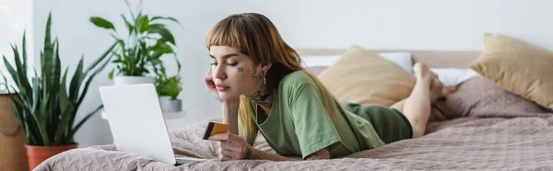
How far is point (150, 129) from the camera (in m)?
1.582
